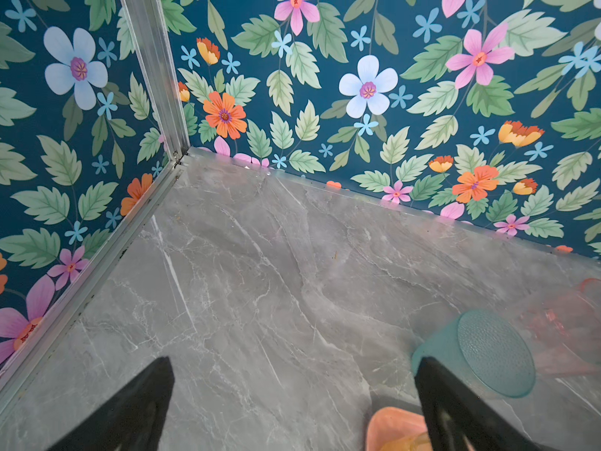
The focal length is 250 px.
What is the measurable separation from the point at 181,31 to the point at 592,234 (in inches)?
33.00

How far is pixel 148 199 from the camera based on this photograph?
0.471 metres

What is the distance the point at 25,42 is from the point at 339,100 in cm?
39.6

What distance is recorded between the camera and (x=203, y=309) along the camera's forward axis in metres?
0.349

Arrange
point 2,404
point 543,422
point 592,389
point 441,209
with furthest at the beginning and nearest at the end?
point 441,209
point 592,389
point 543,422
point 2,404

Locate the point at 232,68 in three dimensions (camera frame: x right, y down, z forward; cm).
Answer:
(-11.6, -24.9, 42.9)

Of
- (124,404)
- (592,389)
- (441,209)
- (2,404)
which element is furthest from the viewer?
(441,209)

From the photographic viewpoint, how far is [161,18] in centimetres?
39.7

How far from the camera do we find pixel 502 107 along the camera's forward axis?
390 mm

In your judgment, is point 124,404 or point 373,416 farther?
point 373,416

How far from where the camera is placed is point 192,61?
43.6 cm

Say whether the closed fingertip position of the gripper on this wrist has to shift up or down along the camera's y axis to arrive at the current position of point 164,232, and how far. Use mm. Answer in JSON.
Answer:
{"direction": "up", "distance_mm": 41}

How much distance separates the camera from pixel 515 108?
388mm

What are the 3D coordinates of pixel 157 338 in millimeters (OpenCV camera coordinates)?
(-183, 135, 319)

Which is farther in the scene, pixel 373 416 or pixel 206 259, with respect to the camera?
pixel 206 259

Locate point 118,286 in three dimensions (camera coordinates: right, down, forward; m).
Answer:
(-0.254, 0.080, 0.348)

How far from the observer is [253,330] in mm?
343

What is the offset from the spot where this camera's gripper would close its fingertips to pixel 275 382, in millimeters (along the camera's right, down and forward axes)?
(-30, 130, 218)

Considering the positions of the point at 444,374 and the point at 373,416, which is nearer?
the point at 444,374

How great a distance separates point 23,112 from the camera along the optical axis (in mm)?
280

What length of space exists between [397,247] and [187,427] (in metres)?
0.394

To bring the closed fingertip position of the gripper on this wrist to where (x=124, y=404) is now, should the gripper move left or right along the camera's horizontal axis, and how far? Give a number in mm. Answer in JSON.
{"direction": "left", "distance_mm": 48}

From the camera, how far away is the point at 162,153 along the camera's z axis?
21.25 inches

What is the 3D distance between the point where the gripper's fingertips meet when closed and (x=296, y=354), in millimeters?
264

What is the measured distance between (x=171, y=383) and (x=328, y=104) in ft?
1.436

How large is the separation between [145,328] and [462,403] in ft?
1.186

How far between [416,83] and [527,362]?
363 millimetres
